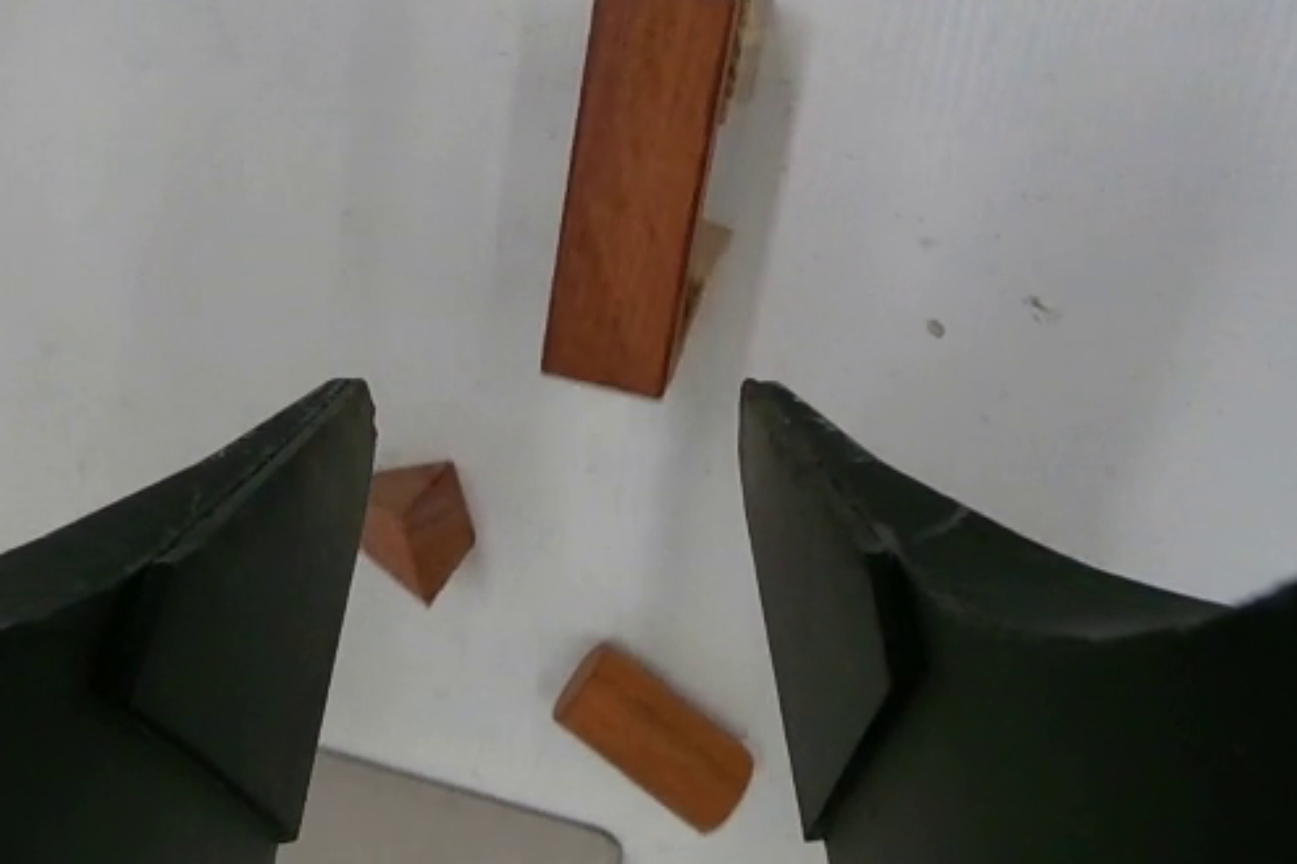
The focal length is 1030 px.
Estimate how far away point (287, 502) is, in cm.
10.9
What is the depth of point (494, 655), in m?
0.35
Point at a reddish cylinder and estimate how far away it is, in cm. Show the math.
Pixel: (657, 736)
Edge pixels: (575, 673), (736, 800)
Span in the image = sqrt((736 - 575)^2 + (800 - 673)^2) = 205 px
Actual span: about 6.2 cm
Depth = focal length * actual span / span in the image = 1030 * 6.2 / 205 = 31.2 cm
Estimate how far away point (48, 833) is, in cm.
6.6
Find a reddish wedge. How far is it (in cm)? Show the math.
Pixel: (418, 523)
Edge pixels: (381, 569), (456, 468)
Span in the image = sqrt((456 - 381)^2 + (569 - 468)^2) = 126 px
Actual span: about 3.9 cm
Depth = focal length * actual span / span in the image = 1030 * 3.9 / 126 = 31.9 cm
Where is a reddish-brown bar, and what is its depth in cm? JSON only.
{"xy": [644, 185], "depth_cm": 21.7}
